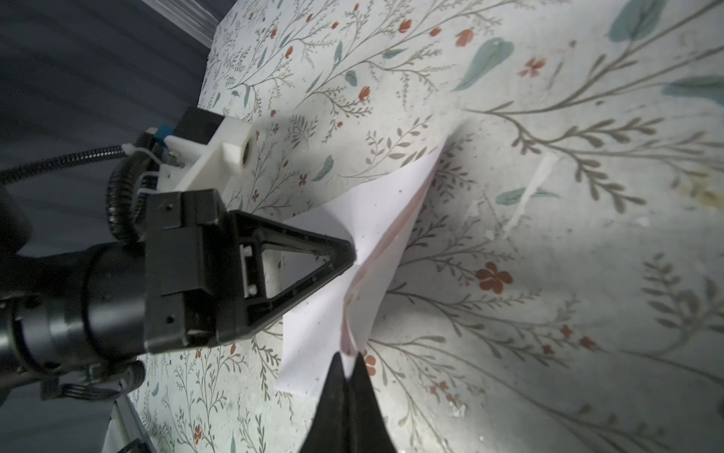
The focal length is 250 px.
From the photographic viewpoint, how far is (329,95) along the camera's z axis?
239mm

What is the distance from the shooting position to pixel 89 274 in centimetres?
12.1

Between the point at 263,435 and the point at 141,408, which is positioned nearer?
the point at 263,435

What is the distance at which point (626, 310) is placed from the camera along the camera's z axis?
0.302ft

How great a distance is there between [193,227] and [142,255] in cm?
4.0

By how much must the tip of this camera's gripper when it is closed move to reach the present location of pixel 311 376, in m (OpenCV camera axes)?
(-0.026, 0.052, 0.085)

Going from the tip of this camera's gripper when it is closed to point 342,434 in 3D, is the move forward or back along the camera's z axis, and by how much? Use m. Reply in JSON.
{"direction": "back", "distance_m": 0.034}

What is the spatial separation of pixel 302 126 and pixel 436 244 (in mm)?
182

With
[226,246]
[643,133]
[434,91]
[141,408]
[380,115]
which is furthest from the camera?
[141,408]

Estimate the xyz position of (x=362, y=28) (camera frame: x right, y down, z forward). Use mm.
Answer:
(12, -162, 228)

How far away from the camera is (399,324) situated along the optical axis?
147mm

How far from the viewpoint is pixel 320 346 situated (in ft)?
0.586

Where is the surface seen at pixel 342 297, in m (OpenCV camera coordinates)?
(-0.005, 0.050, 0.178)

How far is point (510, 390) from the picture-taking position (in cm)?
10.8

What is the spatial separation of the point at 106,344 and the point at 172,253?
54 mm

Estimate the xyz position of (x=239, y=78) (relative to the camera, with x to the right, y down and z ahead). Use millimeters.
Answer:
(-175, -213, 407)

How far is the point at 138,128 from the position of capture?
520 mm

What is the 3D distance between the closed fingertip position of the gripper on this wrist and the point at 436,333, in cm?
6.1

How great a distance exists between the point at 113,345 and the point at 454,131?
202 millimetres

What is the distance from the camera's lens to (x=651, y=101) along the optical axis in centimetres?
9.9

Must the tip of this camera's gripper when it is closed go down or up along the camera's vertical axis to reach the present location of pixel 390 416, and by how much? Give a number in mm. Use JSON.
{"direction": "down", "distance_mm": 50}

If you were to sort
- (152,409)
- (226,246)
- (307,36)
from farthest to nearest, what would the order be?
1. (152,409)
2. (307,36)
3. (226,246)

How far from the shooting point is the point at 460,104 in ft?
0.497

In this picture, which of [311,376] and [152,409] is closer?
[311,376]

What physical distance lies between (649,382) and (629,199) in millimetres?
60

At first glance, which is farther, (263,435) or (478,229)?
(263,435)

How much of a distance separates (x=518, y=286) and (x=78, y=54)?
73.2cm
